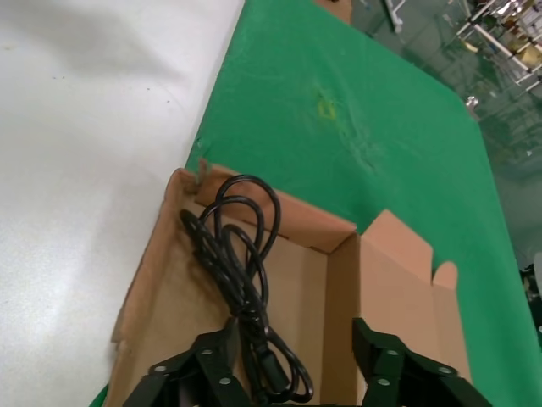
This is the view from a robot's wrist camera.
Operator: the depth at point [456, 286]? Tell me briefly.
Robot: Roughly 18.8in.
Operator: Less than 5.3in from the camera: is that where point [113, 264] is? Yes or no?
Robot: No.
Operator: How far is it from point [113, 264] over to point [307, 108]? Tell me briefly.
Robot: It comes to 13.8in.
Operator: Okay, point [288, 354] versus point [307, 108]: which one's closer to the camera? Tell me briefly.
Robot: I'd say point [288, 354].
Operator: Point [78, 130] is it farther from camera than point [60, 306]? Yes or no?
Robot: Yes.
